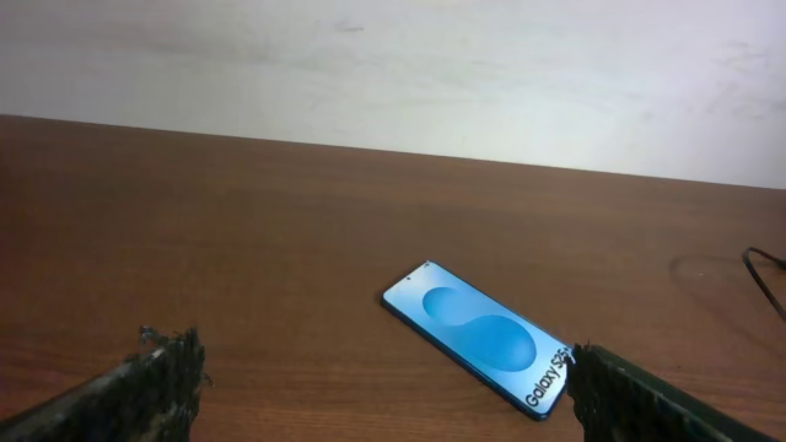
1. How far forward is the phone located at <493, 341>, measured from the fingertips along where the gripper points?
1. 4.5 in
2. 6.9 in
2. 6.9 in
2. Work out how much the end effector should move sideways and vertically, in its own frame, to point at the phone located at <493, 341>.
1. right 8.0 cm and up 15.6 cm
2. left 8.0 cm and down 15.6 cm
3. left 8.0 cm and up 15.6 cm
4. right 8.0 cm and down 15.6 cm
4. right 8.0 cm and down 15.6 cm
